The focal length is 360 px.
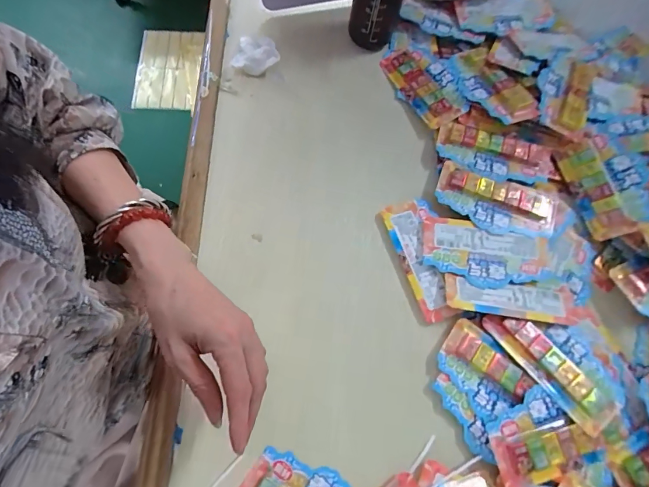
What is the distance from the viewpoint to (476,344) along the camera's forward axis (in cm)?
39.4

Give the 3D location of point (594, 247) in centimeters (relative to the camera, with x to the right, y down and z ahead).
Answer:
(33.8, 0.5, 45.5)

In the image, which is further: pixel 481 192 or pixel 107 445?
pixel 481 192

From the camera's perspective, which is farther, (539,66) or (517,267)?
(539,66)

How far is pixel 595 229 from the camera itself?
453 millimetres

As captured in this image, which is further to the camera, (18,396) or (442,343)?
(442,343)

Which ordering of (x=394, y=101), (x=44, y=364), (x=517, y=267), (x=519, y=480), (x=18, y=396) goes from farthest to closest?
1. (x=394, y=101)
2. (x=517, y=267)
3. (x=519, y=480)
4. (x=44, y=364)
5. (x=18, y=396)

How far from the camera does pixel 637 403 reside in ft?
1.280

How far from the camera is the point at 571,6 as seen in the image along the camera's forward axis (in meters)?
0.678

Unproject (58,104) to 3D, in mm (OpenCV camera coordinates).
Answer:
(-212, -111, 290)

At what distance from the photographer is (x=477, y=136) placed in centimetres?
46.5

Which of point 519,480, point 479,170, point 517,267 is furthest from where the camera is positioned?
point 479,170

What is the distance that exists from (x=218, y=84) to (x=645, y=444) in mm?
643

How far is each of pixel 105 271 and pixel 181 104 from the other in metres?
1.143

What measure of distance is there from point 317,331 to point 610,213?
389 mm

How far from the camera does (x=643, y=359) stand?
0.418m

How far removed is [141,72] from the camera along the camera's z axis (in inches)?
51.58

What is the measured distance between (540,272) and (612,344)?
11.3 cm

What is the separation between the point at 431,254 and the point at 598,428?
233 millimetres

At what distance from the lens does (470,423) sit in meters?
0.374

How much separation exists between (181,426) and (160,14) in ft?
4.950

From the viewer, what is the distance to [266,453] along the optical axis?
14.09 inches

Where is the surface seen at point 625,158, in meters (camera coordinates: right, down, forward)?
(0.365, -0.103, 0.441)
